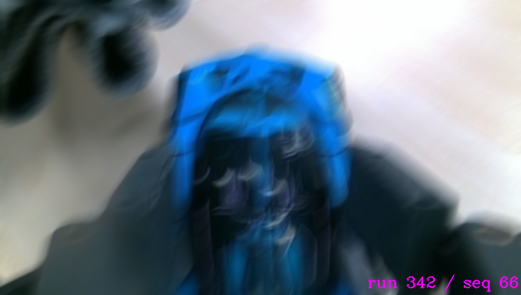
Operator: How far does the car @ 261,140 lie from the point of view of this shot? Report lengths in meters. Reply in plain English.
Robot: Maybe 0.092 m.
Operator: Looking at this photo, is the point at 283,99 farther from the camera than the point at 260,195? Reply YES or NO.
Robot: YES
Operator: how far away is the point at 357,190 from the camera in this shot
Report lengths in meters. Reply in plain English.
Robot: Looks like 0.086 m.
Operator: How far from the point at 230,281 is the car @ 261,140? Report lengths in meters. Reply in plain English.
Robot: Roughly 0.037 m in a straight line.
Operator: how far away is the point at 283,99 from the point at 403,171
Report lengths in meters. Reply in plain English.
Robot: Just about 0.050 m.
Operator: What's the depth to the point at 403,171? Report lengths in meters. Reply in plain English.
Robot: I'd say 0.078 m.
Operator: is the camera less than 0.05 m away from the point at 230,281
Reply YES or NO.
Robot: NO
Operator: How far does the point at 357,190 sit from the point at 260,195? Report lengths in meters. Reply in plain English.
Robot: Somewhere around 0.024 m.
